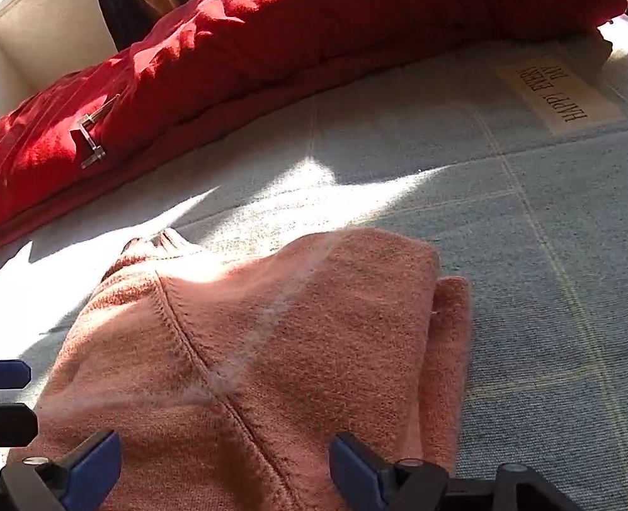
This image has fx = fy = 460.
Between the spot at [117, 29] and the bedspread seen at [591, 276], what's closest to the camera?
[A] the bedspread seen at [591, 276]
[B] the spot at [117, 29]
A
Camera distance of the spot at [456, 375]?
[A] 11 cm
[B] 38 cm
[C] 69 cm
[D] 20 cm
D
The spot at [461, 335] vs the spot at [228, 117]: is the first one nearer the camera?
[A] Yes
[B] No
A
